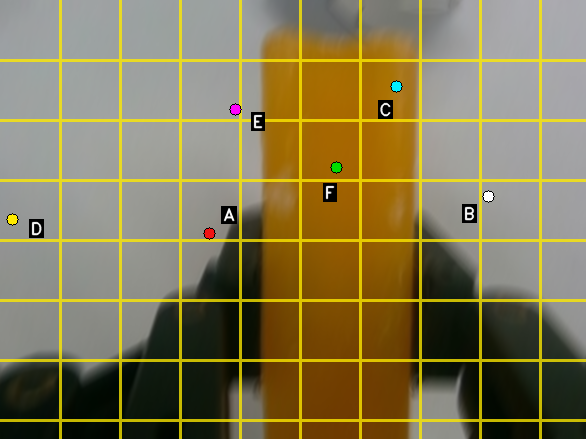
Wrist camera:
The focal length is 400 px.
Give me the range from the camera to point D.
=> Around 20.9 cm.
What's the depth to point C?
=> Around 7.8 cm.
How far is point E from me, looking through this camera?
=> Around 23.1 cm.
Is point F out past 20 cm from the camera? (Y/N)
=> N.
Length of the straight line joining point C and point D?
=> Around 21.6 cm.
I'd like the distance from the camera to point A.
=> Around 20.9 cm.
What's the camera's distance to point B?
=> Around 21.9 cm.
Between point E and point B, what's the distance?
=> Around 15.1 cm.
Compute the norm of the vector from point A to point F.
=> Around 14.1 cm.
